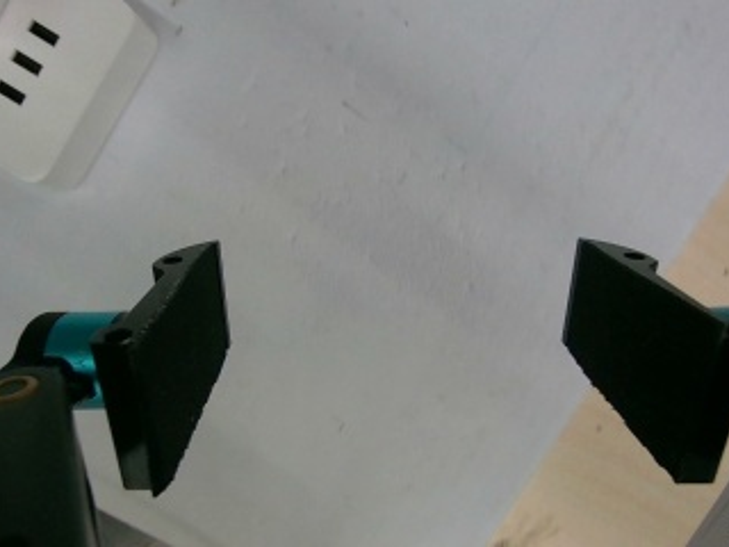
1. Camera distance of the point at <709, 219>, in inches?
11.1 in
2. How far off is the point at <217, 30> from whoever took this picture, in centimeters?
23.1 cm
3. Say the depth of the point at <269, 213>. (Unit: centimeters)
24.1 cm
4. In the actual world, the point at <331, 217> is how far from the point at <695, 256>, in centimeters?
20.7 cm
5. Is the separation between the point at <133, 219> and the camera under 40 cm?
yes
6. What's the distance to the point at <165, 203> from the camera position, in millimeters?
236 mm
